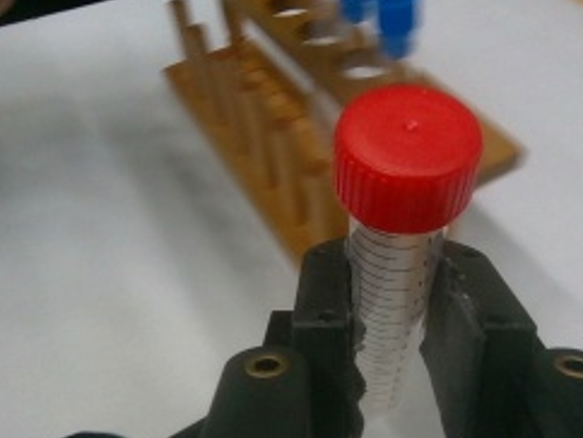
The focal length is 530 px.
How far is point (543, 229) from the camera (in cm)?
26.6
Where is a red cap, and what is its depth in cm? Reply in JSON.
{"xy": [408, 131], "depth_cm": 6.8}
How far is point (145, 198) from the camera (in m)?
0.29
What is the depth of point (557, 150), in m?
0.30
